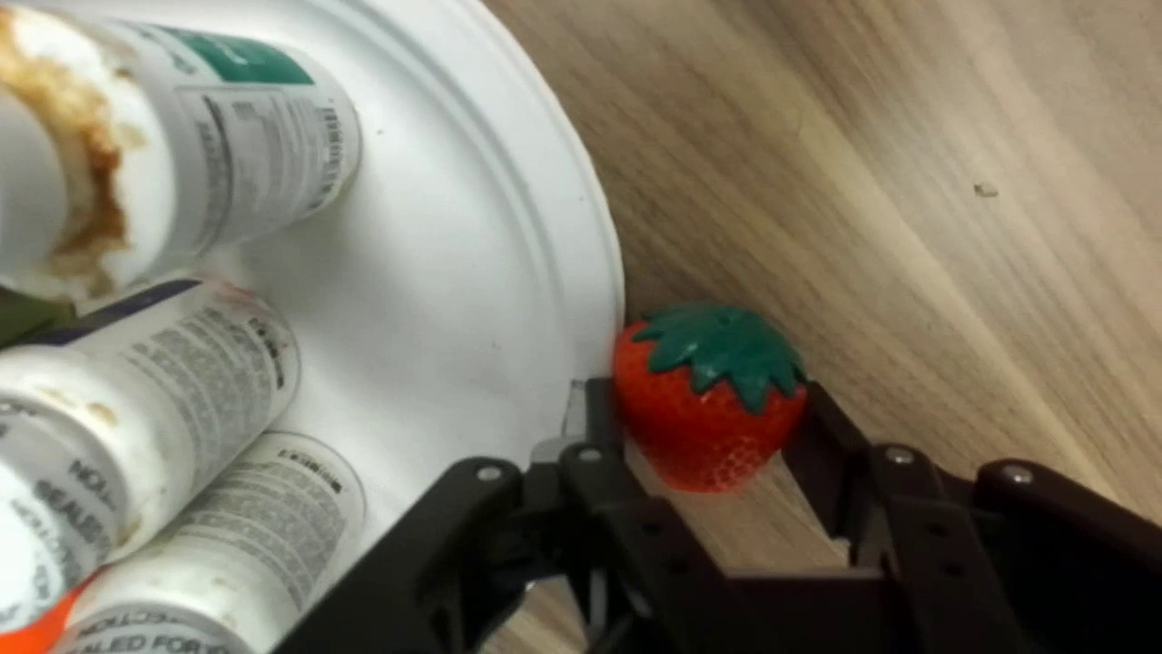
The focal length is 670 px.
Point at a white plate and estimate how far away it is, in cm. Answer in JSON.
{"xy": [446, 292], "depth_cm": 17.5}
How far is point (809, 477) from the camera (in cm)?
15.2
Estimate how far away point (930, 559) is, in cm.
9.0
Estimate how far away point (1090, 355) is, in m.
0.179
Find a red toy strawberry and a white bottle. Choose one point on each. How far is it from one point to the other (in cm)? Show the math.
Red toy strawberry: pixel (708, 369), depth ≈ 14.6 cm
White bottle: pixel (142, 391), depth ≈ 12.7 cm
Difference across the image ≈ 11.1 cm
Depth difference = 14.6 − 12.7 = 1.9 cm
Distance = √(difference across the image² + depth difference²) = √(11.1² + 1.9²) = 11.3 cm
